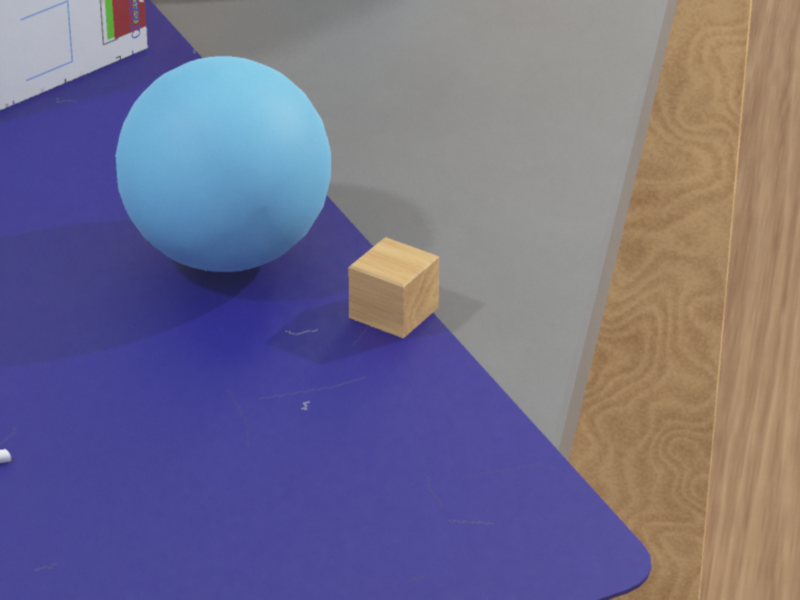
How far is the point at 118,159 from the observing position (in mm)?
807

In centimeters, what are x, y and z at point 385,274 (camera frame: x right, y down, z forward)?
(-0.4, -0.8, 79.2)

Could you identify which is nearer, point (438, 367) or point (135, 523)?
point (135, 523)

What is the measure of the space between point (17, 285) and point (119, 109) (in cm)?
11.1

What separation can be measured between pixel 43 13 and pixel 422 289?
0.193 m

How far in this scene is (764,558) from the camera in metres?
1.799

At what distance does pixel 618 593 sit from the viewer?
702 mm

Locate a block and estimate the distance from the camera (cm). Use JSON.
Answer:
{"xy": [393, 287], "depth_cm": 78.9}

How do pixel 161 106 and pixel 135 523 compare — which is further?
pixel 161 106

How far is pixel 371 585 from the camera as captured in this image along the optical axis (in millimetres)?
704

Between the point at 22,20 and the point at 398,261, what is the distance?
18.4 cm

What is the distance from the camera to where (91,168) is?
880 millimetres

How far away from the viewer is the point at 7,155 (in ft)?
2.908

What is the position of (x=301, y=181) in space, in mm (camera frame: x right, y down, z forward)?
(-30, -36, 797)

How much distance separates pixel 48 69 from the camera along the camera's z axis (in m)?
0.917

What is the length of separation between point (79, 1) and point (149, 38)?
0.046 m

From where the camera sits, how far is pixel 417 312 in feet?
2.625

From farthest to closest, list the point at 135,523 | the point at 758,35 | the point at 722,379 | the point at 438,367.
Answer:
the point at 758,35 → the point at 722,379 → the point at 438,367 → the point at 135,523
